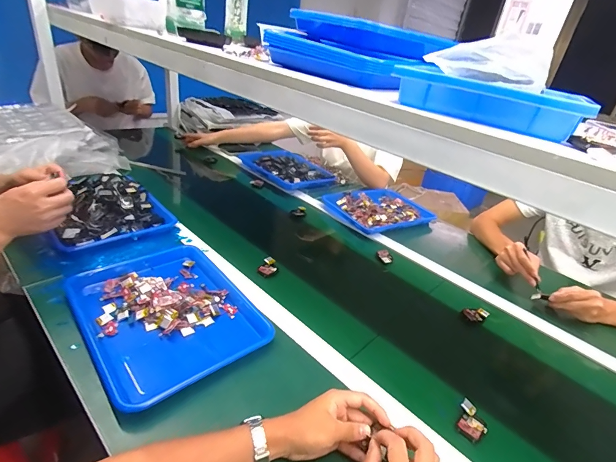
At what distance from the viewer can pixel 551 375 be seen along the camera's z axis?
39.43 inches

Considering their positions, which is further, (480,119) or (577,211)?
(480,119)

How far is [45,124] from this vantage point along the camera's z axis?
98.3cm

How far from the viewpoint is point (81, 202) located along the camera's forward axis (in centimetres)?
83.8

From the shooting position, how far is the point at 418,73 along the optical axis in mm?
399

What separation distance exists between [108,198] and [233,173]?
54.3 cm

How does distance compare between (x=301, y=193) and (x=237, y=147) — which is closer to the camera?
(x=301, y=193)

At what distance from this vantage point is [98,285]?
663mm

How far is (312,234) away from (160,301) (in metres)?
0.778

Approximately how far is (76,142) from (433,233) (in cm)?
106.0

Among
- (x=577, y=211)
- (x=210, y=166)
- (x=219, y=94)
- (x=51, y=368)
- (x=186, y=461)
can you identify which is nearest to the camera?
(x=577, y=211)

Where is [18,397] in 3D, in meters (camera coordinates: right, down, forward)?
(-0.536, 0.310, 0.673)

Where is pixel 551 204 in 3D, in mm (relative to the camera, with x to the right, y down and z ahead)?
(243, -26, 339)

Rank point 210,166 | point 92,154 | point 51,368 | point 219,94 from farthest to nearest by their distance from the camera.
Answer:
point 219,94
point 210,166
point 92,154
point 51,368

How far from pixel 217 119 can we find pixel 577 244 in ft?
4.144

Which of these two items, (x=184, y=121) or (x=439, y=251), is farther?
(x=184, y=121)

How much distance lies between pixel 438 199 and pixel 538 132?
2.229m

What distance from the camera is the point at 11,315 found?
74.2 centimetres

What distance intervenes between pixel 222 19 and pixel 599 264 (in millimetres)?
1258

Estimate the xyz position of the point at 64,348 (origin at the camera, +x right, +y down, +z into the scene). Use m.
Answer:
(-0.376, 0.182, 0.558)

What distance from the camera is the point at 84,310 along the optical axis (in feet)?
2.024

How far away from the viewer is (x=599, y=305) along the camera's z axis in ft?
2.333

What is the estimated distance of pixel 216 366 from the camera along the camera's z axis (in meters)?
0.523
